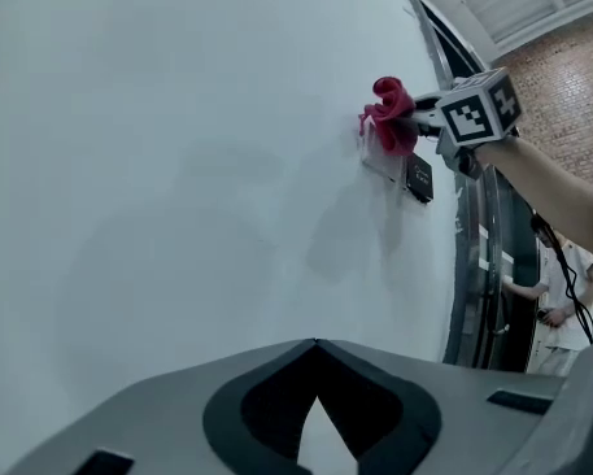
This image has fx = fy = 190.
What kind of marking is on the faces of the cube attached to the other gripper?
Black and white blocky square markers
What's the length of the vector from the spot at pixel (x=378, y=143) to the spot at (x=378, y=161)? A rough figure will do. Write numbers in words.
thirty-six millimetres
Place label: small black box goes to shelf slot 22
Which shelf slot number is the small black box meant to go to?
Slot 22
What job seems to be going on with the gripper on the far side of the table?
Handling a cloth
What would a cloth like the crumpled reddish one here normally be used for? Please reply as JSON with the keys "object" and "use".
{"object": "cloth", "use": "wiping or cleaning"}
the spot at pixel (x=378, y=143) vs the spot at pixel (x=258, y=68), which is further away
the spot at pixel (x=378, y=143)
